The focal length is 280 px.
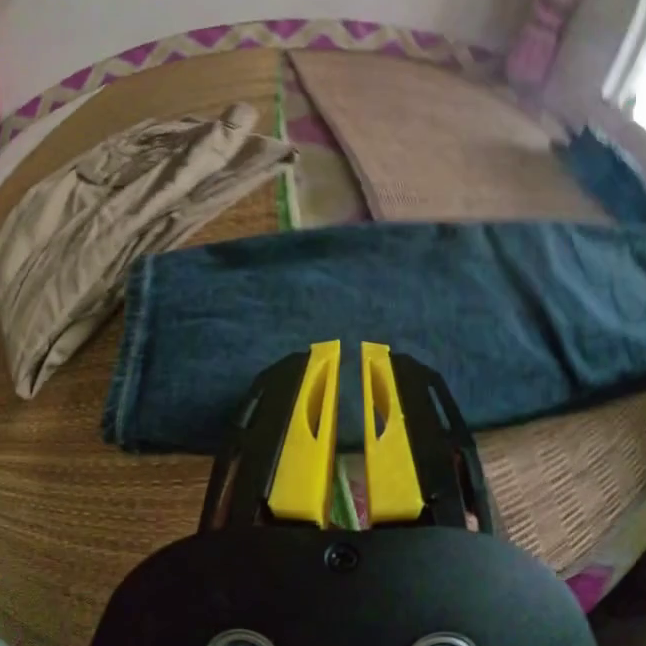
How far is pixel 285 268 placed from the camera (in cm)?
26.0

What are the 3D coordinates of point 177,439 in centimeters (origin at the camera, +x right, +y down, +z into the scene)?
(-10.7, 8.1, 18.2)

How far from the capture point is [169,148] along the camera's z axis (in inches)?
12.46

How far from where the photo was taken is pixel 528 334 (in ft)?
0.842

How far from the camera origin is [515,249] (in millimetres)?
320

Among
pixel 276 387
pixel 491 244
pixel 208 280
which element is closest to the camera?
pixel 276 387

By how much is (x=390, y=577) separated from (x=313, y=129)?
614mm

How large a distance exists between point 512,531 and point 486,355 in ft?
0.531

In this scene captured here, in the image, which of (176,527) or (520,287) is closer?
(176,527)

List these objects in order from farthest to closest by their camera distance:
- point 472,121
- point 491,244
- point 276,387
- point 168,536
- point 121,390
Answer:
point 472,121 → point 491,244 → point 121,390 → point 168,536 → point 276,387

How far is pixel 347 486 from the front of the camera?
7.25 inches

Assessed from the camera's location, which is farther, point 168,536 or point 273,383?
point 168,536

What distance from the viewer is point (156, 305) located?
0.756 feet

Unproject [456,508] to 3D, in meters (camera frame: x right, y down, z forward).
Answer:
(0.031, 0.045, 0.054)

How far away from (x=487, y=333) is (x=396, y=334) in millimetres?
100

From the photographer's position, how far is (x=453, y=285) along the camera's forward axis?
0.280 meters

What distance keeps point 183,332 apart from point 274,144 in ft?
0.937

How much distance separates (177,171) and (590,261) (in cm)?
60.8

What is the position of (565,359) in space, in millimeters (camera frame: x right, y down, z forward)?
(267, 36, 240)

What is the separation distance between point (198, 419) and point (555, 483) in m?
0.311

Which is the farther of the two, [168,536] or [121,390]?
[121,390]

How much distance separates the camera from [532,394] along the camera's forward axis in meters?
0.219

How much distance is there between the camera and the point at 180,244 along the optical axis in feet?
0.920
